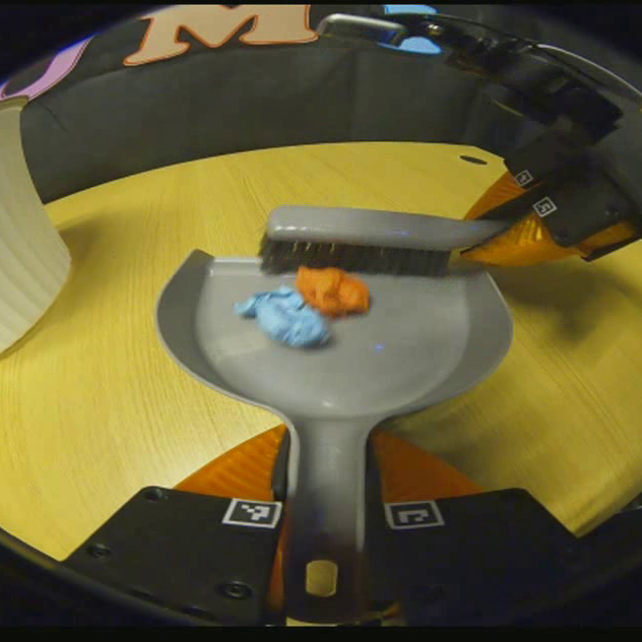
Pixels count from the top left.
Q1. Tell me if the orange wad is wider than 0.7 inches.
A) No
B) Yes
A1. B) Yes

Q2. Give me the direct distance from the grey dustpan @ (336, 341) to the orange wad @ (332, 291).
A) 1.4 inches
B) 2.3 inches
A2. A) 1.4 inches

